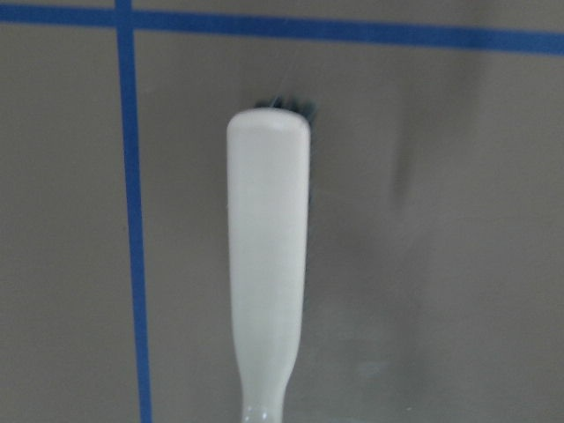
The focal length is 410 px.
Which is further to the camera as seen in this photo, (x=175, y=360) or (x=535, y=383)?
(x=175, y=360)

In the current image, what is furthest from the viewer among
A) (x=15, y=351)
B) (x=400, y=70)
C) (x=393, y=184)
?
(x=15, y=351)

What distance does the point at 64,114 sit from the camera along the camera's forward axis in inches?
9.78

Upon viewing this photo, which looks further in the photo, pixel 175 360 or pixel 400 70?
pixel 175 360

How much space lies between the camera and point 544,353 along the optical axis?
0.836ft

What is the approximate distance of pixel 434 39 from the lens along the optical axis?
0.20 metres

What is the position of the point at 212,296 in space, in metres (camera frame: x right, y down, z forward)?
(-0.048, 0.059, 0.277)

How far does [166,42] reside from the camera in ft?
0.74

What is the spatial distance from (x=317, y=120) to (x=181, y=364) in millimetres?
203

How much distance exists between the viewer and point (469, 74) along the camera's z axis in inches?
8.18

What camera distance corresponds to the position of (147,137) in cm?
24.5

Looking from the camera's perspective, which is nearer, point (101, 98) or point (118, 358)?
point (101, 98)

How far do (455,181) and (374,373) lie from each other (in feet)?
0.46

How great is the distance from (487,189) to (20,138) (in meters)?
0.28

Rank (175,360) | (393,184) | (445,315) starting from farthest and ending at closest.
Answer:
(175,360) > (445,315) > (393,184)

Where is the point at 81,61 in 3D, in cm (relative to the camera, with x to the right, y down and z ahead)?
(-11.7, -8.6, 23.6)

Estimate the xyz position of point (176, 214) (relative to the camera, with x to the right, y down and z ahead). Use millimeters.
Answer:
(-68, 3, 260)

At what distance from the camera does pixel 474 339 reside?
0.26m

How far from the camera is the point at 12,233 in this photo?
0.28 meters

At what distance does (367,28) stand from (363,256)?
129 millimetres

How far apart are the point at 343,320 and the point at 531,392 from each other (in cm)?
13.2

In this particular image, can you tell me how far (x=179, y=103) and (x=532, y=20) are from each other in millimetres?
187

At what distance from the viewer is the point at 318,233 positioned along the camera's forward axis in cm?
25.0
